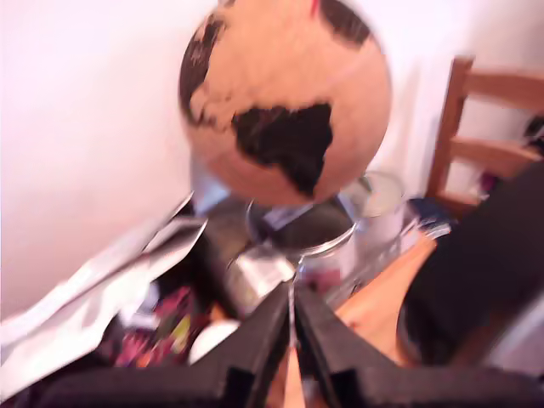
From where this photo was taken, how far away is the blurred globe at <286, 99>? Roughly is fine. -> approximately 35 centimetres
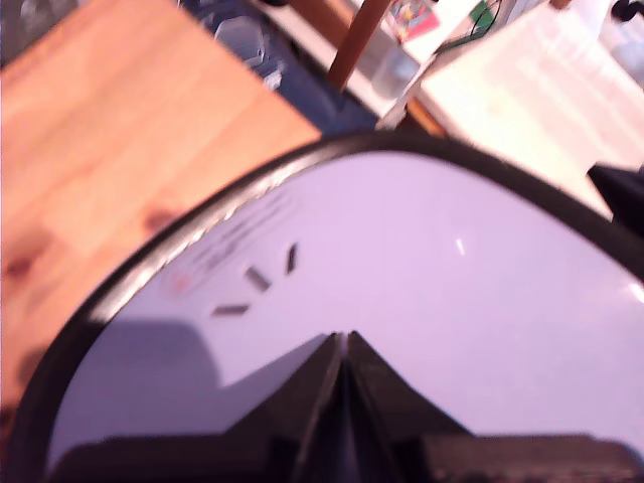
From where this photo was taken, how far away is the wooden tabletop at <111, 130>? Roughly is fine. -> approximately 38 centimetres
